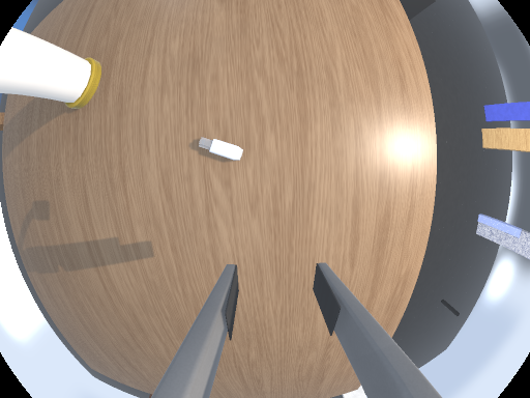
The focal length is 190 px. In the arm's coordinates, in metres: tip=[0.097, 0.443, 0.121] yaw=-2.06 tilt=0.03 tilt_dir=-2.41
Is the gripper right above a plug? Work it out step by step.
Plug: at (222, 148)
Going straight down, the gripper lands at: (265, 219)
Error right in the image ≈ -0.050 m
Error up in the image ≈ 0.086 m
Image right, in the arm's axes = (cos(yaw), sin(yaw)) = (cos(-2.06), sin(-2.06)) = (-0.470, -0.883)
Image up, in the arm's axes = (-sin(yaw), cos(yaw)) = (0.883, -0.470)
Move = error right · image right + error up · image up = -0.050 · (-0.470, -0.883) + 0.086 · (0.883, -0.470) = (0.099, 0.004) m
New position = tip + move = (0.097, 0.443) + (0.099, 0.004) = (0.196, 0.447) m
Distance to move = √(0.099² + 0.004²) = 0.099 m
Lined up (within 0.02 m)? 0.099 ≥ 0.02, so no
